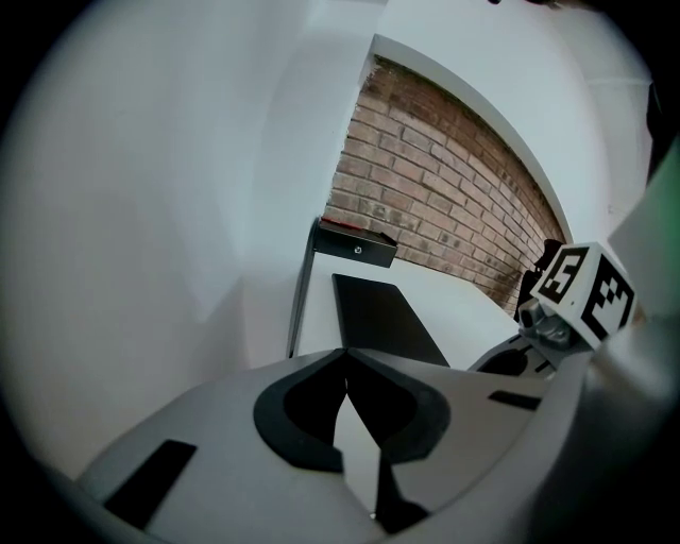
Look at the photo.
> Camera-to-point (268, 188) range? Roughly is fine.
305 millimetres
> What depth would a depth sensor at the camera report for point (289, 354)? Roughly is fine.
554 millimetres
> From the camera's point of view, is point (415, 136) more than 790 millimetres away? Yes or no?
no
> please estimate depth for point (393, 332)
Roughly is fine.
223 millimetres
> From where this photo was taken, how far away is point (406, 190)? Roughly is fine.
517 millimetres
